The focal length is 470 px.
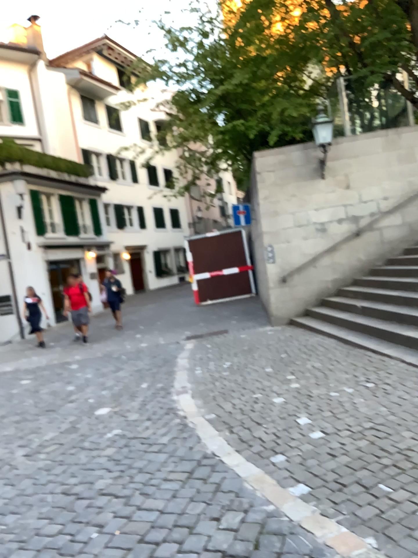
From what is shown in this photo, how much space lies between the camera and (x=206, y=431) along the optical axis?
405 cm

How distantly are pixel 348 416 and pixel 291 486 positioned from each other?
115cm

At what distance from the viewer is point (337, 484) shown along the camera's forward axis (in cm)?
279

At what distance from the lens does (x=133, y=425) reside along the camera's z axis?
451 centimetres

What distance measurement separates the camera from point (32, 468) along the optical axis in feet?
12.3

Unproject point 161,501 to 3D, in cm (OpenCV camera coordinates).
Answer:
(-29, 141, 291)

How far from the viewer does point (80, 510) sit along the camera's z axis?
9.70ft

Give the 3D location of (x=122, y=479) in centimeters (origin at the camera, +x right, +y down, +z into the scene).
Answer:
(-61, 146, 331)

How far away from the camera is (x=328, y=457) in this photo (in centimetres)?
315

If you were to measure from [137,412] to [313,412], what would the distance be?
1.88 metres

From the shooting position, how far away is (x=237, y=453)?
3482 mm

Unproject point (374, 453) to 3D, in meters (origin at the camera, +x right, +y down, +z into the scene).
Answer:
(1.10, 1.19, 3.10)

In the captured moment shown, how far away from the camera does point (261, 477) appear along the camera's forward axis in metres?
3.04

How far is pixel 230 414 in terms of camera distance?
438cm
